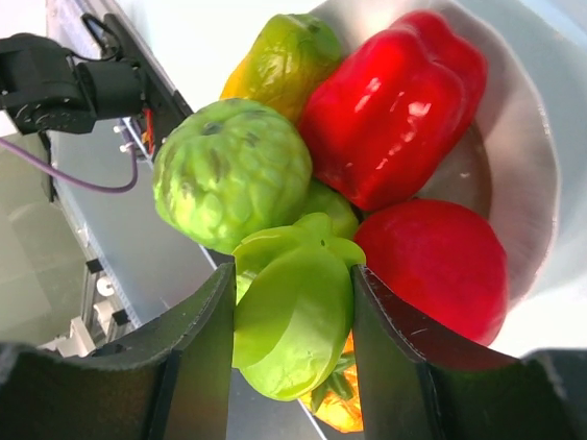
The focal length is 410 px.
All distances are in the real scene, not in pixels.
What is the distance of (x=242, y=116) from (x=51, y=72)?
1.014ft

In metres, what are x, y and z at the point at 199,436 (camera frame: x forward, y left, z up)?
(0.087, 0.020, -0.047)

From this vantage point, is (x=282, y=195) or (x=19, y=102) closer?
(x=282, y=195)

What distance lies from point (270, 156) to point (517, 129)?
10.8cm

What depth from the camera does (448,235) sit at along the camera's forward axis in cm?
16.7

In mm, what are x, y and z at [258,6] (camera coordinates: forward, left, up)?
(320, 28, 167)

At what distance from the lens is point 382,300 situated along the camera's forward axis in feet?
0.35

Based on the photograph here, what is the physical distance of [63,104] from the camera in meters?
0.40

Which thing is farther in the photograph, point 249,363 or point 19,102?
point 19,102

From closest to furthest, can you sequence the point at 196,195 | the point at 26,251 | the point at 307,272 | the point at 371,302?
the point at 371,302, the point at 307,272, the point at 196,195, the point at 26,251

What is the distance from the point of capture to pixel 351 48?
0.23 meters

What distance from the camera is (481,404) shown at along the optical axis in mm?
49

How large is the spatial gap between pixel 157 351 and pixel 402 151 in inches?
5.08

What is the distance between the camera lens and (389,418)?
8.8 cm

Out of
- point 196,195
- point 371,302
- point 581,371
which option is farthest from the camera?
point 196,195

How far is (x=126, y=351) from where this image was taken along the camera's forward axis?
71 mm

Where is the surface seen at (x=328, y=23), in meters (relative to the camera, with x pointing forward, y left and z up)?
(0.230, -0.020, 0.111)

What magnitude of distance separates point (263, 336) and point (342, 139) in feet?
0.31

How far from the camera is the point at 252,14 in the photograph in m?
0.33

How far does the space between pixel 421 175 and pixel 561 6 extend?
102 millimetres

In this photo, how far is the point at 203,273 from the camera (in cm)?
50.7

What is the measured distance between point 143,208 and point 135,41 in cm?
22.8

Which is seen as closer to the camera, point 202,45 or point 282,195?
point 282,195
